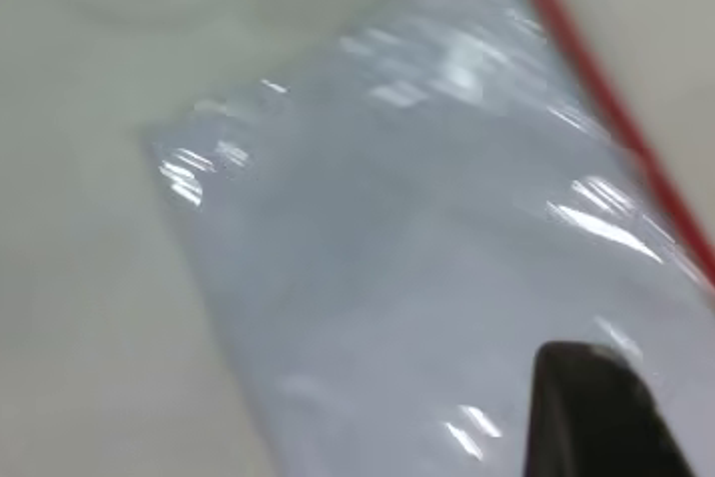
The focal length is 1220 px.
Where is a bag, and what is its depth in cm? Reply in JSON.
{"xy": [449, 205], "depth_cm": 62.8}
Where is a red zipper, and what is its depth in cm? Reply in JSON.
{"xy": [627, 133], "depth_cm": 62.4}
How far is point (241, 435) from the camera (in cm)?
60.3
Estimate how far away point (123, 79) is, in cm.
69.8
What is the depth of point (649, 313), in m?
0.589
